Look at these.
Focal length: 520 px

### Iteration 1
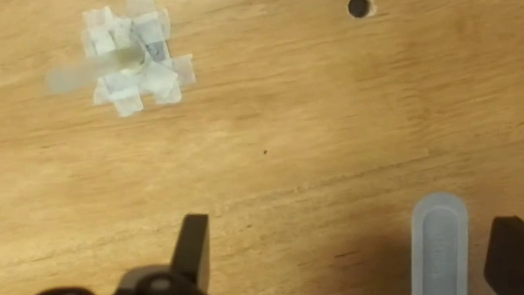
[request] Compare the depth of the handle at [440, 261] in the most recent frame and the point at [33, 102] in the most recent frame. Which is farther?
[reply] The point at [33, 102] in the most recent frame.

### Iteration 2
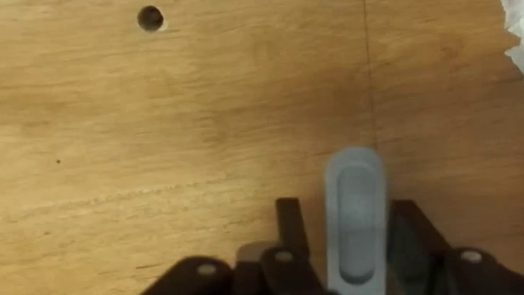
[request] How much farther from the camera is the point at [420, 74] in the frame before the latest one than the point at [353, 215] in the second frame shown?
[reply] 6.3 centimetres.
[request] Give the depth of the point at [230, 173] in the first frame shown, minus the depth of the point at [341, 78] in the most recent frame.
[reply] 3.6 centimetres.
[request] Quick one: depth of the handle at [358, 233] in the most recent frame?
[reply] About 16.5 centimetres.
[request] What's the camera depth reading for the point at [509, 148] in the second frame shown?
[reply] About 21.6 centimetres.
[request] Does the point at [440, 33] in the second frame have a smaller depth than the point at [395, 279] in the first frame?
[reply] Yes.
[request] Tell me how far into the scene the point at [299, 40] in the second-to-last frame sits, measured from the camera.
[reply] About 22.7 centimetres.
